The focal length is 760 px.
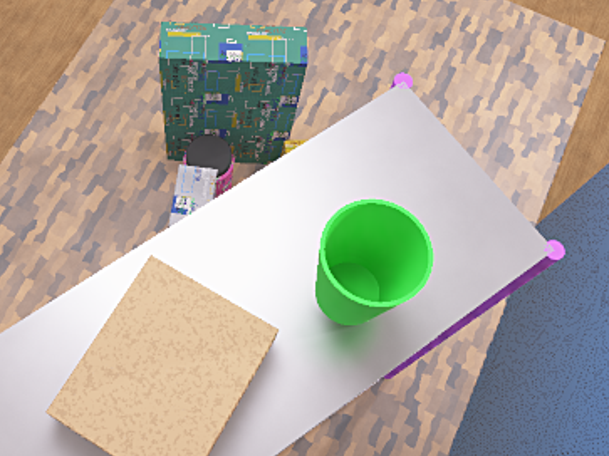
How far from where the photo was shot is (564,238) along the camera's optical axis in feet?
5.949

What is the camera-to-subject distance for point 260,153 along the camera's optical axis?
4.031 ft

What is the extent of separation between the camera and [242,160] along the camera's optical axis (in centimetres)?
125.1

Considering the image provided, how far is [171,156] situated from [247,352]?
746mm

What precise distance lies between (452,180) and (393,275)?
4.73 inches

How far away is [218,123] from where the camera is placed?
113.0 centimetres

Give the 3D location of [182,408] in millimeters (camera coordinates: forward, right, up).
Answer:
(520, -84, -124)

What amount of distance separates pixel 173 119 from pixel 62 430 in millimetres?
657

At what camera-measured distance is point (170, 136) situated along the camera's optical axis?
116.7cm

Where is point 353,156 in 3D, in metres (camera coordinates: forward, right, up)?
(0.645, 0.040, 0.060)

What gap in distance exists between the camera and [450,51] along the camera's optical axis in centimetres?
139.2

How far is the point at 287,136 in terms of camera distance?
1176 millimetres

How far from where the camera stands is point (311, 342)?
58.4 cm

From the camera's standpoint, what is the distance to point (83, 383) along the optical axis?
0.516 metres

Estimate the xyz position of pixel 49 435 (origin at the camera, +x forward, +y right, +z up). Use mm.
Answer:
(534, -183, -150)
